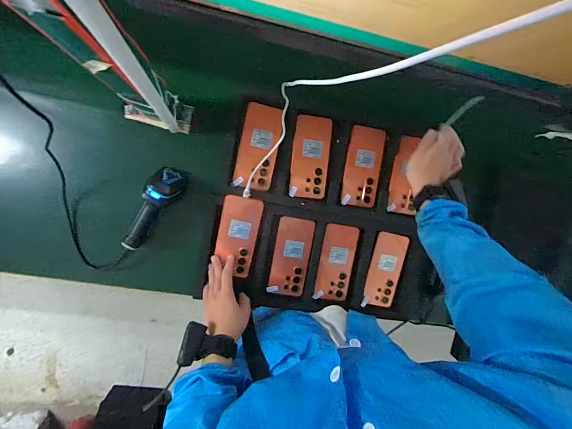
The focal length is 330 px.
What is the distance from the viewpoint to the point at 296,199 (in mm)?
702

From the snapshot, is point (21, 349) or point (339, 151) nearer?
point (339, 151)

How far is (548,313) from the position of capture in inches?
14.03

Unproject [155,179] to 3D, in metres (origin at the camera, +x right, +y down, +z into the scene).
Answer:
(-0.245, -0.066, 0.613)

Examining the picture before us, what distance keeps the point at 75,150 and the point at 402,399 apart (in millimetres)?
681

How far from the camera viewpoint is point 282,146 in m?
0.690

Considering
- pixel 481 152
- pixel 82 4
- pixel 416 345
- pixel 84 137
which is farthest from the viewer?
pixel 481 152

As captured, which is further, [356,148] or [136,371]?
[136,371]

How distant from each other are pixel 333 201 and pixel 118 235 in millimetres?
466

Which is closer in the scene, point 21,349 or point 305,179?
point 305,179

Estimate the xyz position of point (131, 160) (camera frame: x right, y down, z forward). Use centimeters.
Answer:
(-31.9, -11.2, 67.3)

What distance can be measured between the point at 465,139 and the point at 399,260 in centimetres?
49.6

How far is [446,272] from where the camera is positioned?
0.509 m

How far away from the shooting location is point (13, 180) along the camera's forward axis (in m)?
0.675

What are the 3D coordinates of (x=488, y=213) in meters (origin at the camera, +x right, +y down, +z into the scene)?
(0.613, -0.004, 0.986)

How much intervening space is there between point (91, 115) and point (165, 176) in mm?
189

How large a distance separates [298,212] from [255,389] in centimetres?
36.6

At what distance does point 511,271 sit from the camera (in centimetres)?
43.2

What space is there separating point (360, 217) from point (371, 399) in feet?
1.475

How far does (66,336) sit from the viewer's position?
57.86 inches

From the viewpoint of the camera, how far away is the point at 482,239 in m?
0.491

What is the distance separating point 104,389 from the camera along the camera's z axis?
57.88 inches

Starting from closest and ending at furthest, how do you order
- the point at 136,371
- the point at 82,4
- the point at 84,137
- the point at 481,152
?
1. the point at 82,4
2. the point at 84,137
3. the point at 481,152
4. the point at 136,371
